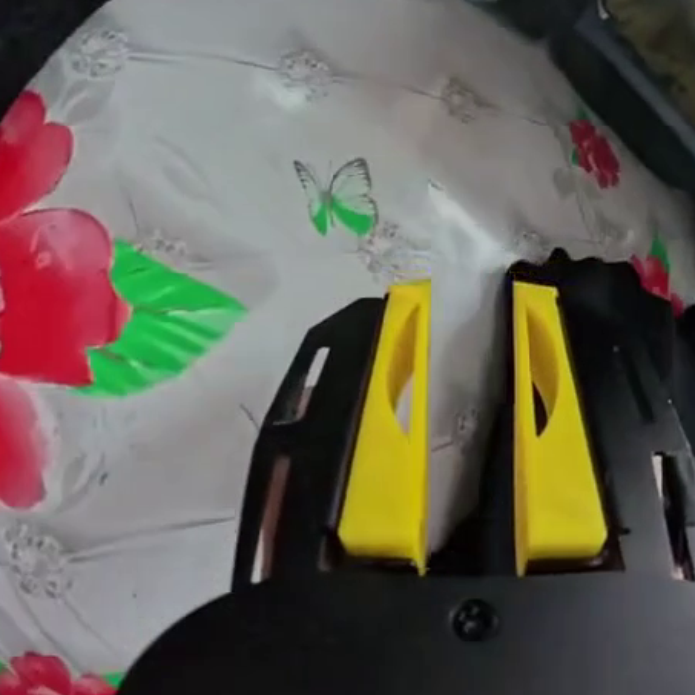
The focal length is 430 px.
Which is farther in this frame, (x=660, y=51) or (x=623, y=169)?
(x=623, y=169)

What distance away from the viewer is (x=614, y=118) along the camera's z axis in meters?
0.358

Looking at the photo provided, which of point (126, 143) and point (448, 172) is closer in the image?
point (126, 143)

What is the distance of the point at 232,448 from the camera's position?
0.680 feet

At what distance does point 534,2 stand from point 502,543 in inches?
17.95

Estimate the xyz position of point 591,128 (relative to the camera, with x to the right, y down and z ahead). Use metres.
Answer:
(0.244, -0.228, 0.359)

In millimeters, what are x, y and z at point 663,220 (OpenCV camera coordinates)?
(370, -148, 402)

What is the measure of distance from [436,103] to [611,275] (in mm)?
204

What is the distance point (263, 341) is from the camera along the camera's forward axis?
218mm

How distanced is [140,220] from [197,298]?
4.7 cm

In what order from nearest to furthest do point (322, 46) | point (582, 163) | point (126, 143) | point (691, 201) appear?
point (126, 143) → point (322, 46) → point (582, 163) → point (691, 201)

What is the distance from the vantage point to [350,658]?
0.162 feet

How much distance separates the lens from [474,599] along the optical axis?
5.2 centimetres

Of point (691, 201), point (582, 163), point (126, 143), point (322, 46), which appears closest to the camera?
point (126, 143)

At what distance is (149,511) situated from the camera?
7.45 inches

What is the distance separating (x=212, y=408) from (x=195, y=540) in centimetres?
6.3

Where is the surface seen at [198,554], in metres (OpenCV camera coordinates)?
(-0.075, 0.097, 0.195)

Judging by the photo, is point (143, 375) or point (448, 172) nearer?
point (143, 375)

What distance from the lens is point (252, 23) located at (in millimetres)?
222

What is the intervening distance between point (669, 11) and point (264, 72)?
1.147 ft

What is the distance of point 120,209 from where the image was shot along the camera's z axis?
193mm

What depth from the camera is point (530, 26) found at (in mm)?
317

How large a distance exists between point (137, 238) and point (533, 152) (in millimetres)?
302
